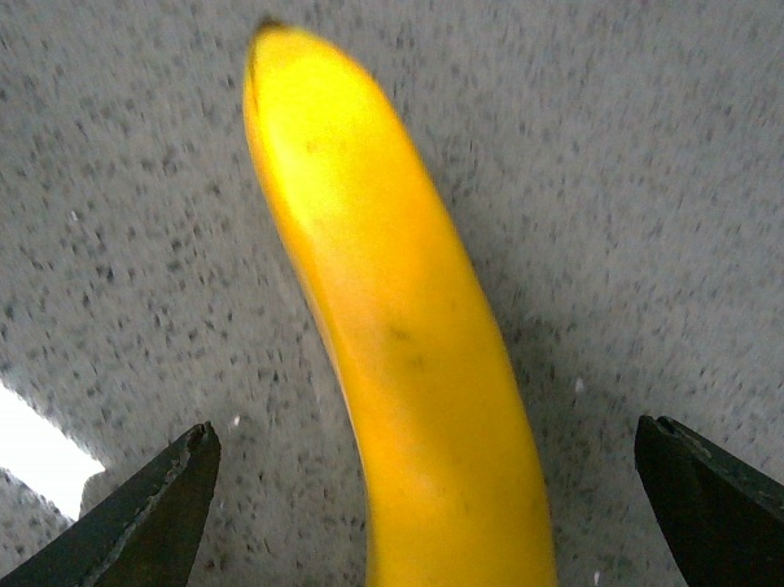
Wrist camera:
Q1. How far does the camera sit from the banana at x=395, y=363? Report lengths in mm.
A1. 86 mm

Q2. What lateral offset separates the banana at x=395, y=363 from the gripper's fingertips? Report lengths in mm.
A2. Left by 3 mm

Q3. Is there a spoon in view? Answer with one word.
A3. No

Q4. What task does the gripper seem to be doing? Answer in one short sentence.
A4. It seems to be reaching down to pick up a banana.

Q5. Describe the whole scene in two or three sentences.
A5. A yellow banana lies on a grey speckled surface, running from the upper middle of the view down to the bottom edge. Two dark, ridged gripper fingers come in at the lower left and lower right, one on each side of it. A bright white patch shows at the left edge.

